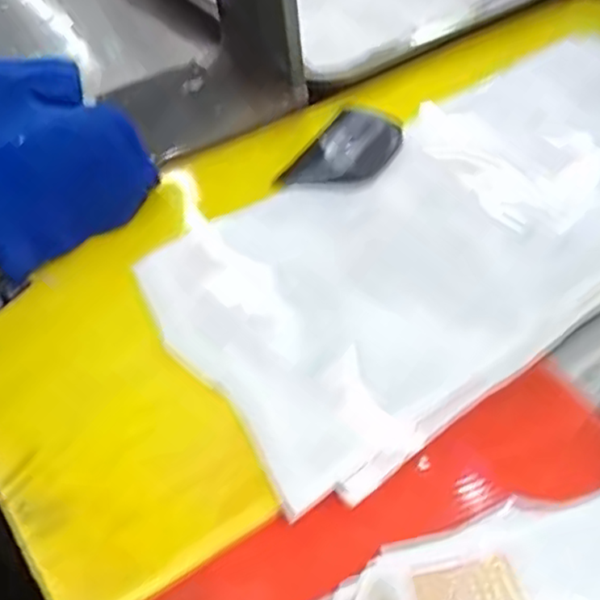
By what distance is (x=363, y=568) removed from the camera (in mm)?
226

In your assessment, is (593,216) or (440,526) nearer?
(440,526)

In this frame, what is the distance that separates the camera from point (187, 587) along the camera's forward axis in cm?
23.1

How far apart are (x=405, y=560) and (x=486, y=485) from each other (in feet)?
0.145

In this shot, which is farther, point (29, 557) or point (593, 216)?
point (593, 216)

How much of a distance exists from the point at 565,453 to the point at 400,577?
8.7 cm

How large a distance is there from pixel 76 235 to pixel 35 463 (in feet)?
0.449

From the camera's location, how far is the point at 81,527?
24.8 cm

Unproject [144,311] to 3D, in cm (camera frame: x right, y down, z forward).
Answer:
(-7.8, 0.7, 33.1)

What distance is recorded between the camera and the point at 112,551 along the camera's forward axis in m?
0.242

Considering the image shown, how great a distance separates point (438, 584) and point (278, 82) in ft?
1.086

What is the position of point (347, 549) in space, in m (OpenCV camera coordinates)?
(0.018, 0.093, 0.231)

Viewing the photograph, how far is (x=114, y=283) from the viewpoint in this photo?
1.140 feet

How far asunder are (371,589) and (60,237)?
0.796 feet

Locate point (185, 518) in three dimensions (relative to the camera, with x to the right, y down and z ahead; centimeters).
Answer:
(-4.5, 8.6, 24.9)

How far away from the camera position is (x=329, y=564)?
228 millimetres

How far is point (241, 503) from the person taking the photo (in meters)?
0.249

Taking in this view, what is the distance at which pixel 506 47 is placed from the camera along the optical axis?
0.459 meters

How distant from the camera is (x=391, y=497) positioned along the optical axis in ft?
0.789

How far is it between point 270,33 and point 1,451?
0.966ft
